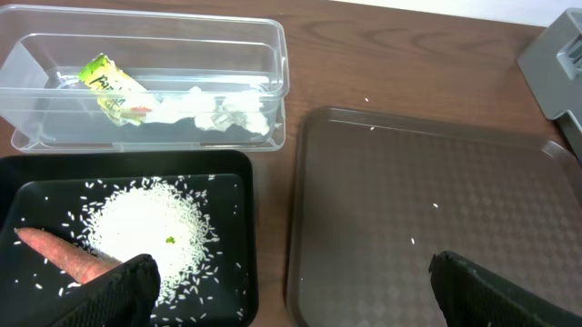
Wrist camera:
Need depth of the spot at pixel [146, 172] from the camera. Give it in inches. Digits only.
13.7
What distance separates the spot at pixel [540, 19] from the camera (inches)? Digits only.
24.4
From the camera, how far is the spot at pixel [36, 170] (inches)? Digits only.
12.8
